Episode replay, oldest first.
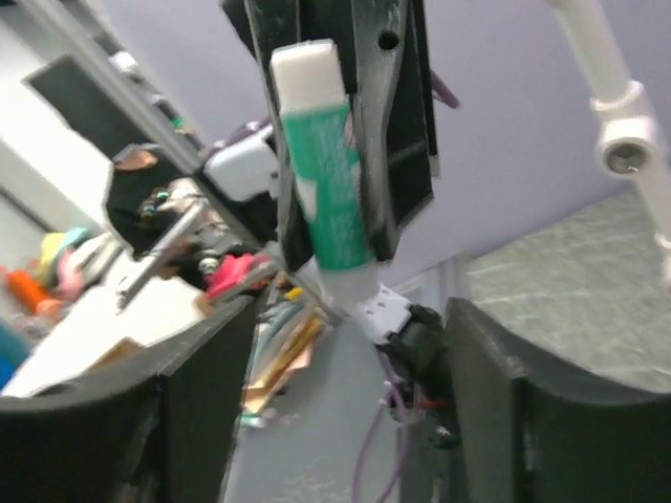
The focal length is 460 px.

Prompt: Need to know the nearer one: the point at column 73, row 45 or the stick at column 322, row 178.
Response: the stick at column 322, row 178

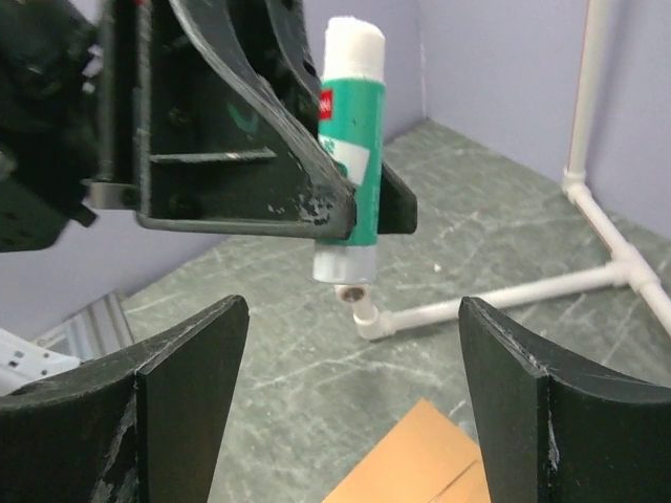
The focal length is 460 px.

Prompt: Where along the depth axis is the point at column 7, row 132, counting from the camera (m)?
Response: 0.234 meters

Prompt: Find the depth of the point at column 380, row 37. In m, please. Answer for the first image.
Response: 0.160 meters

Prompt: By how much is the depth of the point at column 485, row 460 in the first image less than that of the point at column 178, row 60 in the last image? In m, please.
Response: 0.064 meters

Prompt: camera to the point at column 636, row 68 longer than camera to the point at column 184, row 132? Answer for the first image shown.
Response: no

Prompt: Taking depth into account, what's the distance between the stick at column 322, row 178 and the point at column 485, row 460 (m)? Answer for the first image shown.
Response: 0.080 meters

